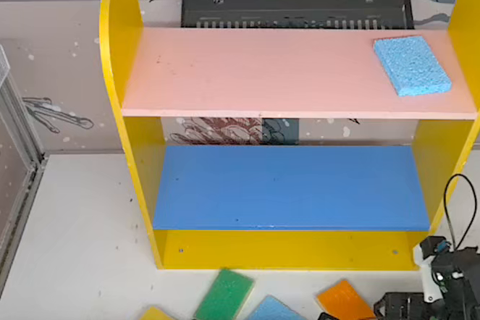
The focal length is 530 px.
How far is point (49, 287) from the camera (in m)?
1.016
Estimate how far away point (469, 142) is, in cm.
75.9
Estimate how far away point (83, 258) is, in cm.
103.8
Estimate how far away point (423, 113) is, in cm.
72.2
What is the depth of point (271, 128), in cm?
123.8
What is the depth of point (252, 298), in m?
0.987
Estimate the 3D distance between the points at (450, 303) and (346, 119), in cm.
66.1
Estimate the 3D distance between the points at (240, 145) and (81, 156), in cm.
38.1
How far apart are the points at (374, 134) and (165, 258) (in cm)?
57.7
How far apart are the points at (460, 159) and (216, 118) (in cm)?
60.6
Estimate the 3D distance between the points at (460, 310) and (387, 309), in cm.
12.4
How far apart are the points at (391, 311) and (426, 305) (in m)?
0.049
